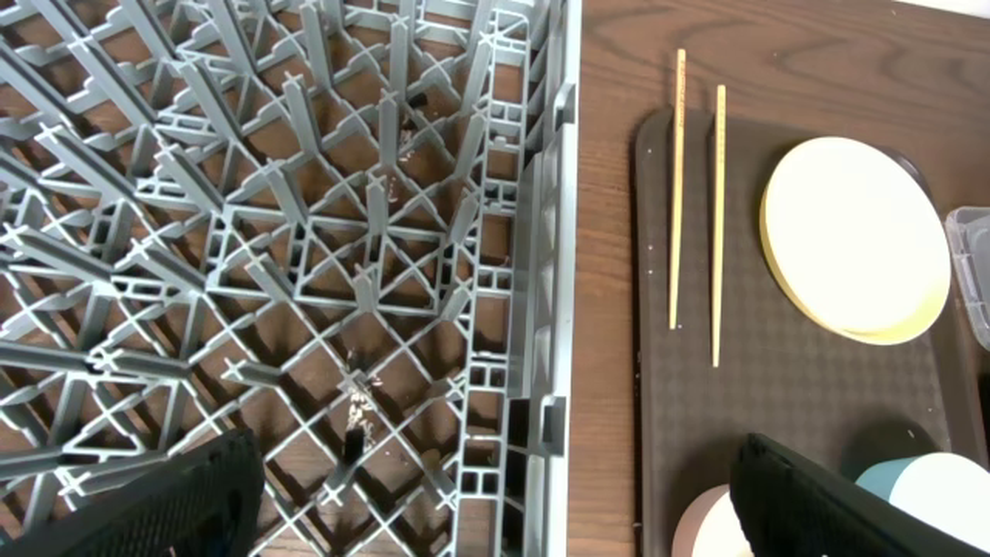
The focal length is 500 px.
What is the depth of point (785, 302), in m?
0.41
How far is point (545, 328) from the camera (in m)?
0.29
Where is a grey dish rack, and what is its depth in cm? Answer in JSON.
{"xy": [290, 285], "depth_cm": 30.9}
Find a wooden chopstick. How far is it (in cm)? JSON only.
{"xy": [682, 54], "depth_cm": 45.6}
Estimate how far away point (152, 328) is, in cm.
30.6
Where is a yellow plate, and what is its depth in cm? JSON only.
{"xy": [851, 226], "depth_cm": 44.3}
